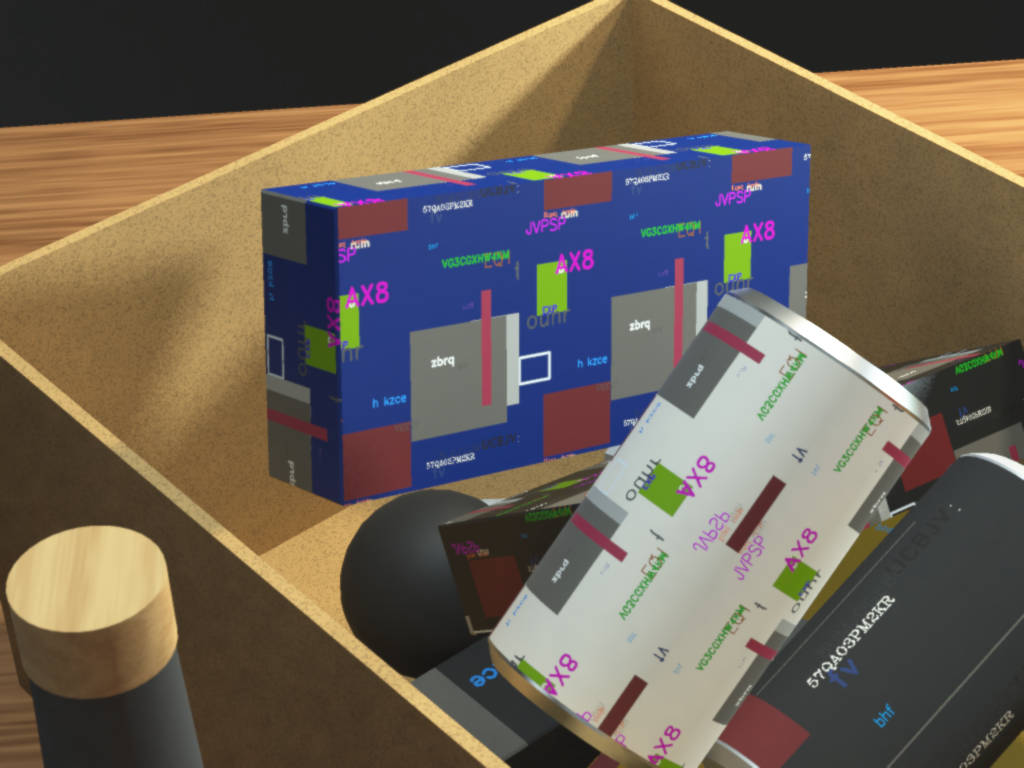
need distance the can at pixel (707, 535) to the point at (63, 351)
About 277 millimetres.

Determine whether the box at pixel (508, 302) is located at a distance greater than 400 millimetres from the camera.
Yes.

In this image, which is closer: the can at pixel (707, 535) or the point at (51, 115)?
The can at pixel (707, 535).

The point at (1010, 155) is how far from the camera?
About 1120 millimetres.

